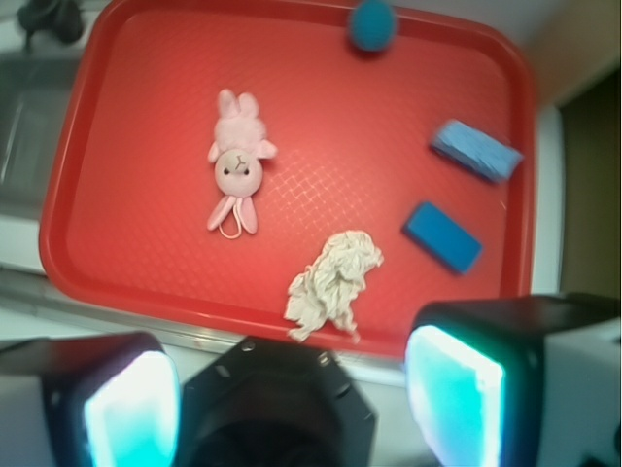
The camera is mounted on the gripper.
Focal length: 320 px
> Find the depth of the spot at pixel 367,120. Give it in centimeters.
28.1 cm.
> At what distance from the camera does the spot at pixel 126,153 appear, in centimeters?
27.7 cm.
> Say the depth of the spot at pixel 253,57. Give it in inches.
11.3 in.
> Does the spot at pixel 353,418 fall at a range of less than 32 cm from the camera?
Yep.
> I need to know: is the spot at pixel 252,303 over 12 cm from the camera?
Yep.
